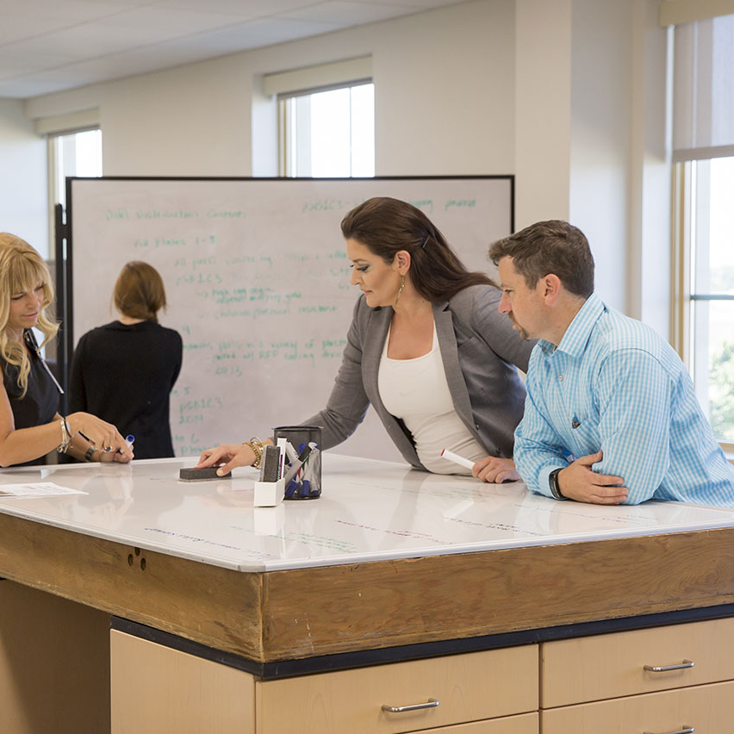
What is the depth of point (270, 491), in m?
2.154
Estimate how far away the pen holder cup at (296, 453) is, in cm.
229.1
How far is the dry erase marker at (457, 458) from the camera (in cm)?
260.4
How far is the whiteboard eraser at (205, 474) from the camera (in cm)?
261.5
